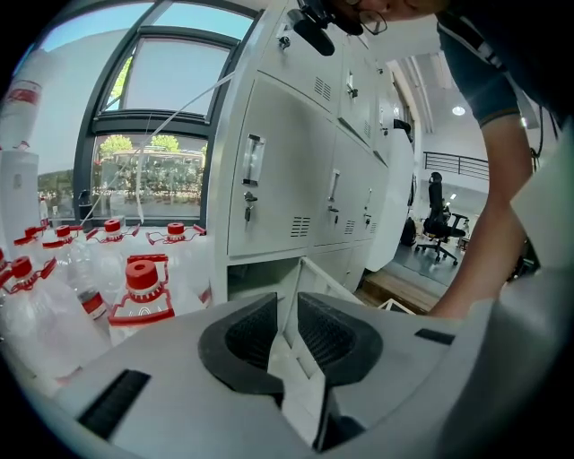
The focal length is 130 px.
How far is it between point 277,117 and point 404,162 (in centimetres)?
100.1

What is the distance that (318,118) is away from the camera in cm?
33.9

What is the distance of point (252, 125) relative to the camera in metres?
0.25

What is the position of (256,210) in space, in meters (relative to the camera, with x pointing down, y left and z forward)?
(-0.046, 0.077, 0.320)

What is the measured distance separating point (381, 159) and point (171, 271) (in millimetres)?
1020

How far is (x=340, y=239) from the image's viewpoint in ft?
1.90

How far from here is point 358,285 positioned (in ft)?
3.06

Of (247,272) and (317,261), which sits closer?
(317,261)

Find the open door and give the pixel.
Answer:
(316, 279)

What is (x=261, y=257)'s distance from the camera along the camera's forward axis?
0.37 meters

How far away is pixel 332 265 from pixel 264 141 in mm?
561

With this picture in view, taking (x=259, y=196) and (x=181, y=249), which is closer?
(x=259, y=196)

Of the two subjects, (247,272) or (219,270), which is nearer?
(219,270)

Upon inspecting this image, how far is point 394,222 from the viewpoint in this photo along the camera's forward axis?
834 millimetres

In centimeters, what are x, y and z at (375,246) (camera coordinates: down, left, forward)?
(12.7, -61.8, 85.5)

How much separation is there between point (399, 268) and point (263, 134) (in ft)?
4.74

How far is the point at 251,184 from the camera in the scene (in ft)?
0.97

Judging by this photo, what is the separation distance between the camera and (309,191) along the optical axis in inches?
15.77
